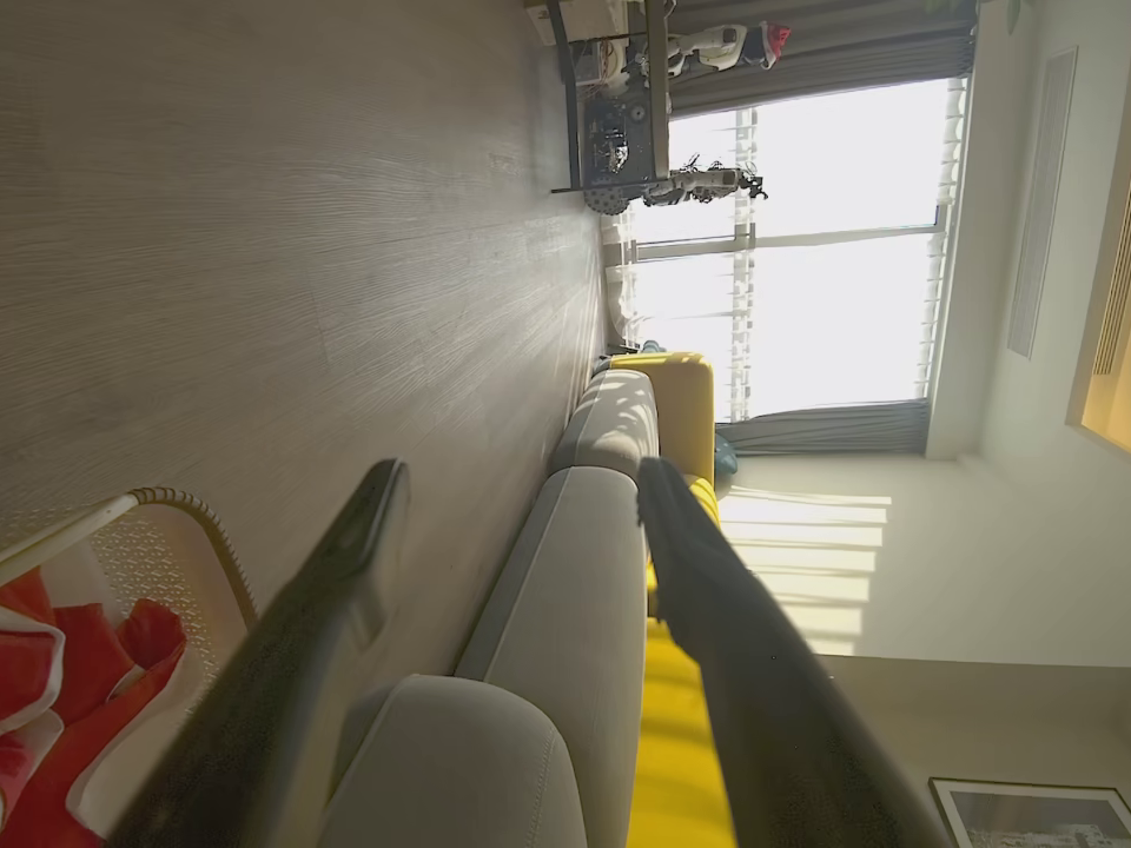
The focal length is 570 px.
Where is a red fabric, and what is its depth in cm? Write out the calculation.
Location: (99, 663)
Edges: (92, 710), (95, 604)
Size in pixels = sqrt((95 - 92)**2 + (710 - 604)**2) = 106 px
True size ~ 6.5 cm
Depth = focal length * true size / size in pixels = 570 * 6.5 / 106 = 35.0 cm
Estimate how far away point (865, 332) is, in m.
3.619
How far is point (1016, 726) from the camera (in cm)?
215.8
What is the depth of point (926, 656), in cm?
214.9
